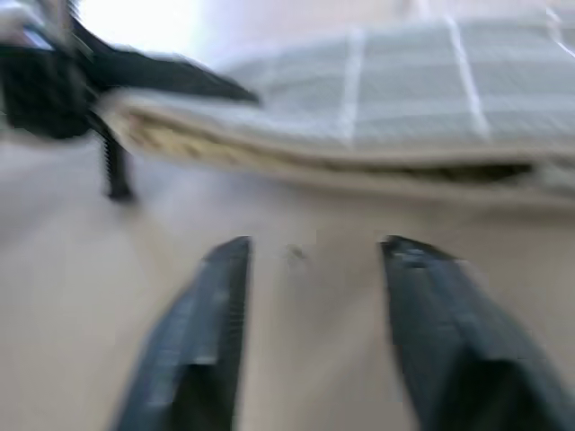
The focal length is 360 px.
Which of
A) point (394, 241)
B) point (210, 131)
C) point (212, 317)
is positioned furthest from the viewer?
point (210, 131)

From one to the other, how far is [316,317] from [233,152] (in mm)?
70

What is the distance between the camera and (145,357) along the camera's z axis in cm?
6.1

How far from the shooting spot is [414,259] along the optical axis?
0.252 ft

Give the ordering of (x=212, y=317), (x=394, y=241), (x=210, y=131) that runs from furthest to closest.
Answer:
(x=210, y=131), (x=394, y=241), (x=212, y=317)

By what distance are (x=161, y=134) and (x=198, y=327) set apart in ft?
0.312

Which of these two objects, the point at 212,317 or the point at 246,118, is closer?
the point at 212,317

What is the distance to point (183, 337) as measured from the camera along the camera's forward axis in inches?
2.40

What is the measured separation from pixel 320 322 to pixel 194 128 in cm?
8.5

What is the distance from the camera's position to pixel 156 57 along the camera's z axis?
0.500ft

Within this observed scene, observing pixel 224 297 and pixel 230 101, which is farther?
pixel 230 101

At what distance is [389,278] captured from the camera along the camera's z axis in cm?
8.5

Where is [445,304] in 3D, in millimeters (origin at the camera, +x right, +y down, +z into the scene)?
(31, 17, 67)

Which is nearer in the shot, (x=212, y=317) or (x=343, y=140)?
(x=212, y=317)

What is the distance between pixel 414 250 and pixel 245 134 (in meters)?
0.075

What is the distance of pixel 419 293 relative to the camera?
0.236ft

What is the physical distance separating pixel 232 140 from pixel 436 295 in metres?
0.090

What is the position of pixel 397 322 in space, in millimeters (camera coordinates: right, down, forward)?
(26, 24, 79)

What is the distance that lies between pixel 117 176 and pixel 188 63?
0.069 metres

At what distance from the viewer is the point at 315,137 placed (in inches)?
4.82

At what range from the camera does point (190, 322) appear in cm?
6.3

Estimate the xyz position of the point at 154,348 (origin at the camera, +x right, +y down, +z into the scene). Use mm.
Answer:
(-22, 23, 62)

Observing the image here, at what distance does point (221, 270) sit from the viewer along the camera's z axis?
0.247ft
